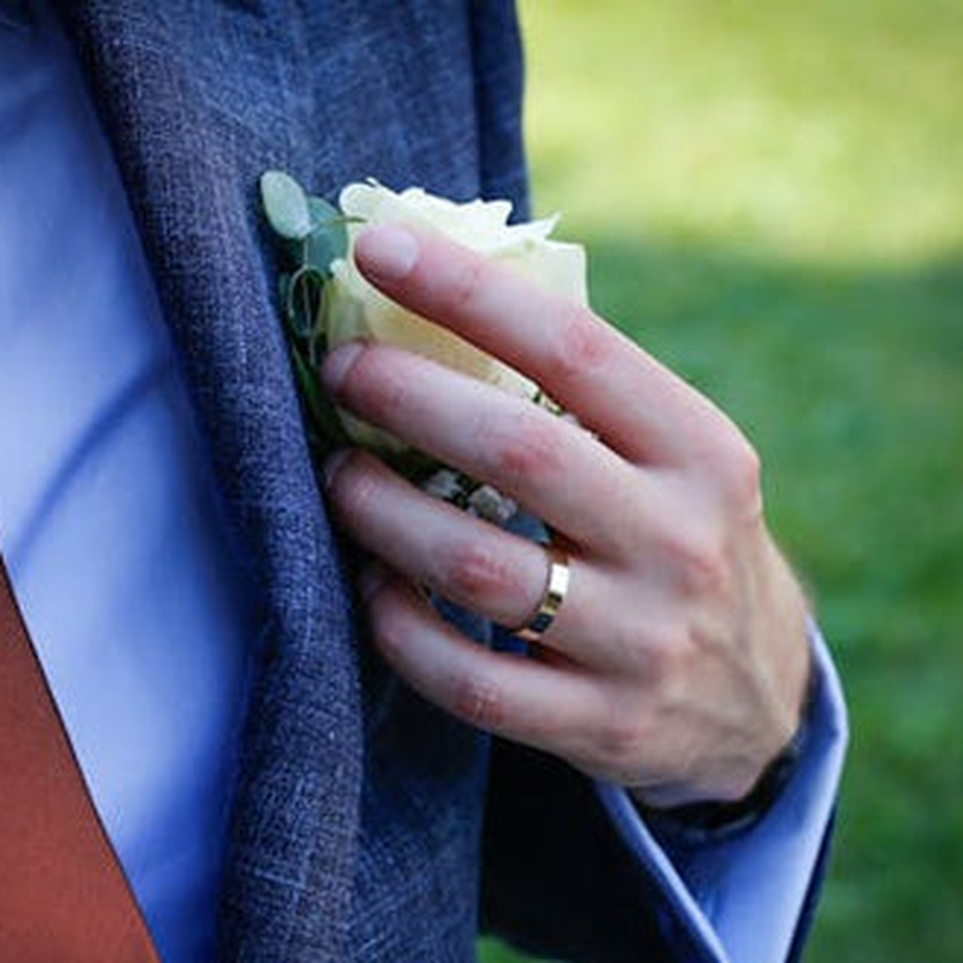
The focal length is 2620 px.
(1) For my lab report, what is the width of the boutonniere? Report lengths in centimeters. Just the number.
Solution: 7.8
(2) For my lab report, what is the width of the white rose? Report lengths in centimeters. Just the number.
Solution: 6.6
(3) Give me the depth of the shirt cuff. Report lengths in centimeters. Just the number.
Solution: 78.8
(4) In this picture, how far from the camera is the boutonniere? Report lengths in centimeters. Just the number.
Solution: 66.4
